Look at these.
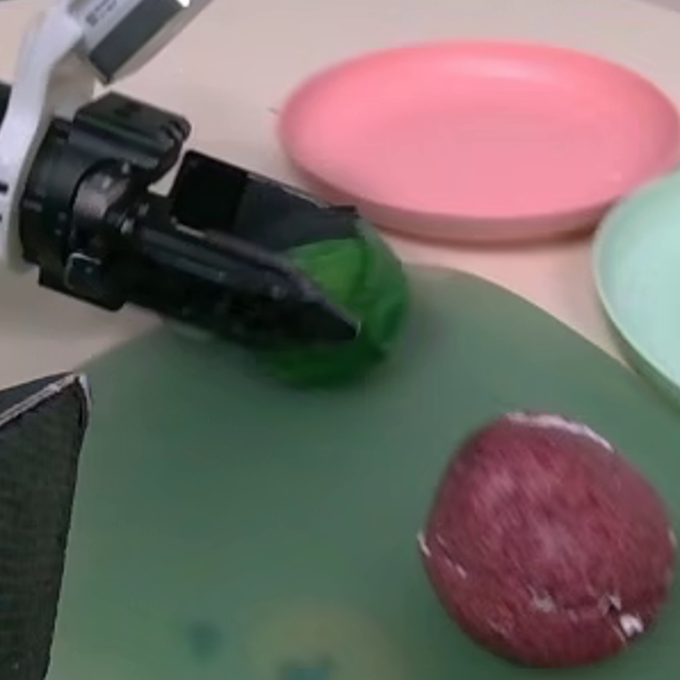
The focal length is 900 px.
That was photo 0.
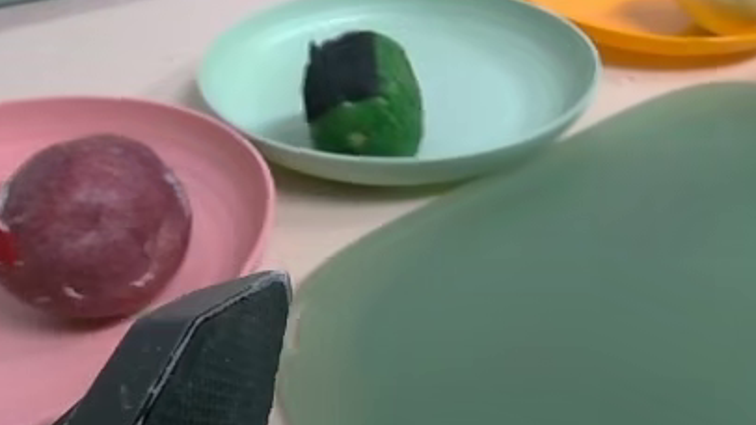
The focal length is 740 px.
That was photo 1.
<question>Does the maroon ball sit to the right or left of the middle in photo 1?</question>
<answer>Left</answer>
